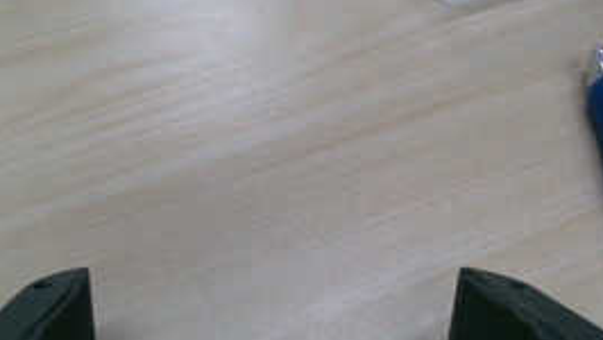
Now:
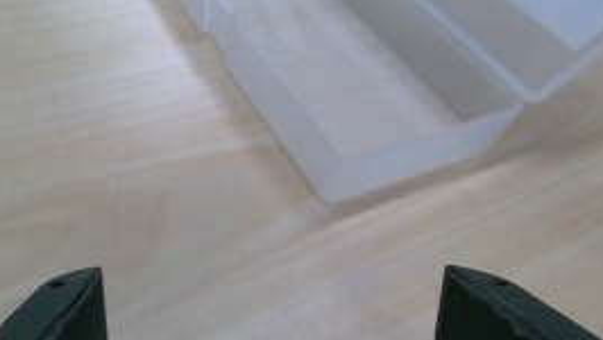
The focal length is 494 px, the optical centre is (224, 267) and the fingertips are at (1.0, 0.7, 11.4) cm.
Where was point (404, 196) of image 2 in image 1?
[519, 0]
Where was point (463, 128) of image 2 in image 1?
out of view
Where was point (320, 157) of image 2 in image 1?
out of view
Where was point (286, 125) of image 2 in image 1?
out of view
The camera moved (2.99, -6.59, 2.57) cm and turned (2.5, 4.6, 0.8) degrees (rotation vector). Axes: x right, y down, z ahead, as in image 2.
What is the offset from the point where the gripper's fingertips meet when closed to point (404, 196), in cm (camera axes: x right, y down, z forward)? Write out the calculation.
Match in image 1: (519, 0)
Lens distortion: small
Without the rotation = (519, 0) rotated by (-2.5, -4.6, -0.8) degrees = (459, 34)
Disparity in y = 34 - 196 = -162 px
Pixels from centre = 34 - 267 = -233 px
Depth = (focal length * move down - pixels from centre * move ahead) / disparity = (494 * (-6.59) - (-233) * 2.57) / (-162) = (-3255.46 - (-598.81)) / (-162) = -2656.65 / (-162) = 16.4 cm
Right of the camera = (x - centre x) * depth / focal length = (404 - 224) * 16.4 / 494 = 6.0 cm
Down from the camera = (y - centre y) * depth / focal length = (196 - 267) * 16.4 / 494 = -2.4 cm
From the fingertips = (right, down, depth) - fingertips = (6.0, -2.4, 16.4) - (1.0, 0.7, 11.4) = (5.0, -3.1, 5.0) cm
Between the fingers? no
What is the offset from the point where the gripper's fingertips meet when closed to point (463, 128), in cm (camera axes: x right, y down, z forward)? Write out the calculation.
Match in image 1: out of view, so can't triangulate
Estimated depth ≈ 16.1 cm
Right of the camera = (x - centre x) * depth / focal length = (463 - 224) * 16.1 / 494 = 7.8 cm
Down from the camera = (y - centre y) * depth / focal length = (128 - 267) * 16.1 / 494 = -4.5 cm
From the fingertips = (right, down, depth) - fingertips = (7.8, -4.5, 16.1) - (1.0, 0.7, 11.4) = (6.8, -5.2, 4.7) cm
Between the fingers? no
